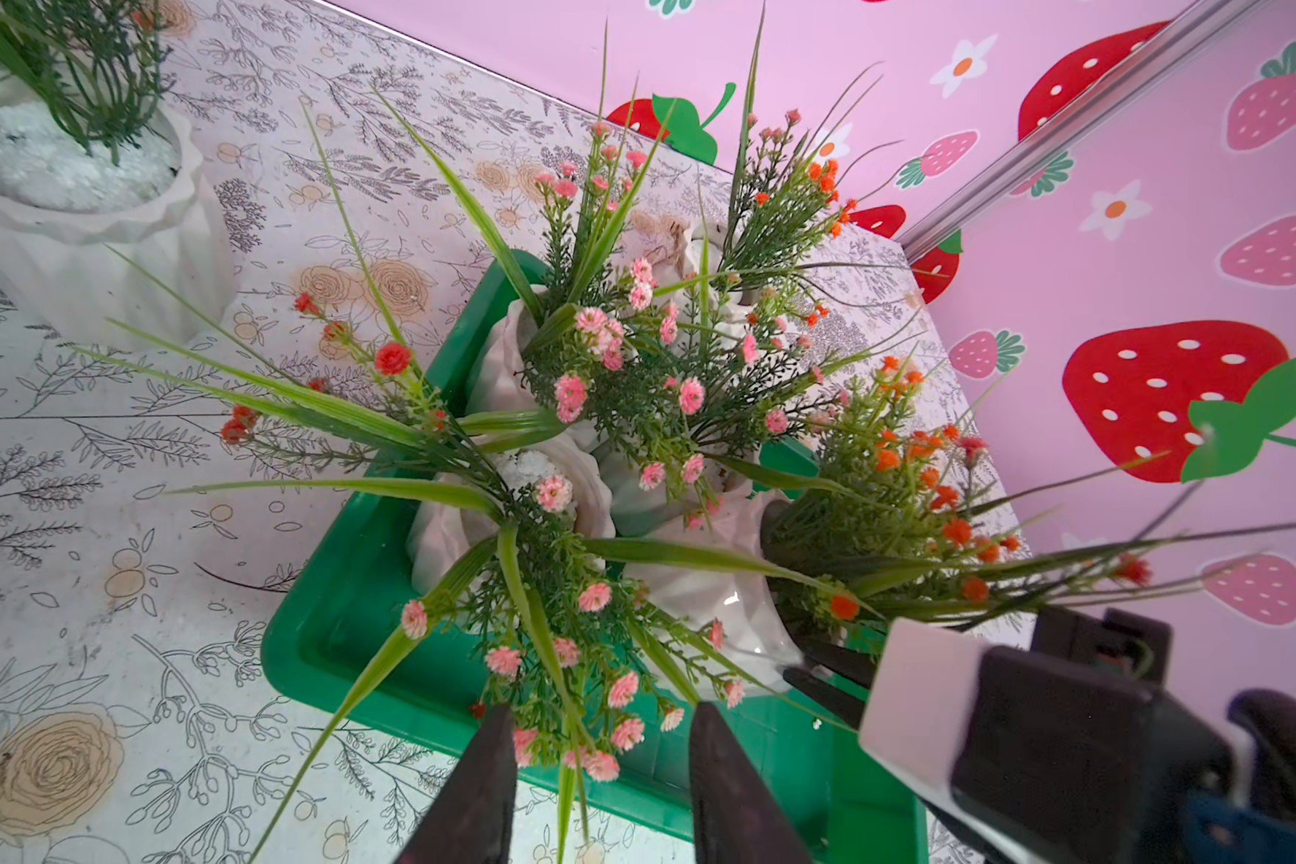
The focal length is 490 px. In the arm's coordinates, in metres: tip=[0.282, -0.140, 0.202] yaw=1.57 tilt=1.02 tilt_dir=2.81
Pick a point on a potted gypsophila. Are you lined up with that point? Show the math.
Potted gypsophila: pixel (64, 166)
Going straight down, the gripper lands at: (524, 717)
Error right in the picture ≈ -0.187 m
Error up in the picture ≈ 0.190 m
Picture right, in the arm's axes = (cos(yaw), sin(yaw)) = (cos(1.57), sin(1.57)) = (0.001, 1.000)
Picture up, in the arm's axes = (-sin(yaw), cos(yaw)) = (-1.000, 0.001)
Move = error right × picture right + error up × picture up = -0.187 × (0.001, 1.000) + 0.190 × (-1.000, 0.001) = (-0.190, -0.187) m
New position = tip + move = (0.282, -0.140) + (-0.190, -0.187) = (0.092, -0.327) m
Distance to move = √((-0.190)² + (-0.187)²) = 0.267 m
Lined up (within 0.02 m)? 0.267 ≥ 0.02, so no
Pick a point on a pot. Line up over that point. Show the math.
Pot: pixel (44, 254)
Going straight down, the gripper lands at: (524, 717)
Error right in the picture ≈ -0.176 m
Error up in the picture ≈ 0.147 m
Picture right, in the arm's axes = (cos(yaw), sin(yaw)) = (cos(1.57), sin(1.57)) = (0.001, 1.000)
Picture up, in the arm's axes = (-sin(yaw), cos(yaw)) = (-1.000, 0.001)
Move = error right × picture right + error up × picture up = -0.176 × (0.001, 1.000) + 0.147 × (-1.000, 0.001) = (-0.147, -0.176) m
New position = tip + move = (0.282, -0.140) + (-0.147, -0.176) = (0.135, -0.316) m
Distance to move = √((-0.147)² + (-0.176)²) = 0.229 m
Already lined up (within 0.02 m)? 0.229 ≥ 0.02, so no
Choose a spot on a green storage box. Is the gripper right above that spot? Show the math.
Green storage box: pixel (847, 804)
Going straight down, the gripper lands at: (524, 717)
Error right in the picture ≈ 0.266 m
Error up in the picture ≈ -0.052 m
Picture right, in the arm's axes = (cos(yaw), sin(yaw)) = (cos(1.57), sin(1.57)) = (0.001, 1.000)
Picture up, in the arm's axes = (-sin(yaw), cos(yaw)) = (-1.000, 0.001)
Move = error right × picture right + error up × picture up = 0.266 × (0.001, 1.000) + (-0.052) × (-1.000, 0.001) = (0.052, 0.266) m
New position = tip + move = (0.282, -0.140) + (0.052, 0.266) = (0.334, 0.126) m
Distance to move = √(0.052² + 0.266²) = 0.271 m
Lined up (within 0.02 m)? 0.271 ≥ 0.02, so no
